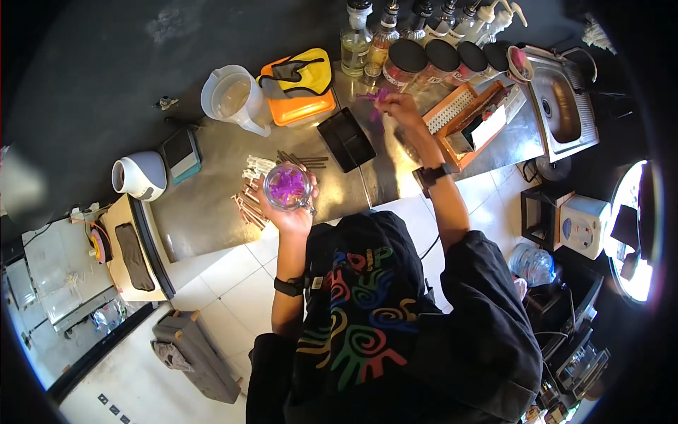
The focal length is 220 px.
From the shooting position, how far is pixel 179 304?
1758 millimetres

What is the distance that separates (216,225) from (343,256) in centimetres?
47.1

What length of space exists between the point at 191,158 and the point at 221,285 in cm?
130.5

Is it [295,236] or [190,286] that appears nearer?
[295,236]

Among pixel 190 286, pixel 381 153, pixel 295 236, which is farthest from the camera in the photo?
pixel 190 286

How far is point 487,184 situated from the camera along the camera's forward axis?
1277mm

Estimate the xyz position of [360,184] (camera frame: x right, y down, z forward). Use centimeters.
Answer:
(9.6, -7.9, 60.1)

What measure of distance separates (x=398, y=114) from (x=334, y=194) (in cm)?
29.7

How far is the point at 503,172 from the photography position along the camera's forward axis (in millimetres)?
1249

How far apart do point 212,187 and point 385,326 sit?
64.8cm

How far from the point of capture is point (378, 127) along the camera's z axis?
580 millimetres

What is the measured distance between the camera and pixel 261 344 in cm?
33.3

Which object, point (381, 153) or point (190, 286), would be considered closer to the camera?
point (381, 153)

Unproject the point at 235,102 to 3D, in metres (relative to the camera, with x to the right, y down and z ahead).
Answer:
(-0.246, -0.295, 0.494)

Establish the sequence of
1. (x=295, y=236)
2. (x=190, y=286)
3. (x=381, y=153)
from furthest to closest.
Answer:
1. (x=190, y=286)
2. (x=381, y=153)
3. (x=295, y=236)

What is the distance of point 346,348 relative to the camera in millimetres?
221

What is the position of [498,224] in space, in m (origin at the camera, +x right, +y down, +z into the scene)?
(1.372, 0.100, 1.331)

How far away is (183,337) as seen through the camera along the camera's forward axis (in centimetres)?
133.2

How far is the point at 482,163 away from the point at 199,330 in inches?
95.03

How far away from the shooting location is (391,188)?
598 millimetres

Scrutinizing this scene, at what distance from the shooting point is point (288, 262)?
0.37 meters

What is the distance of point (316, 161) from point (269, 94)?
234 millimetres
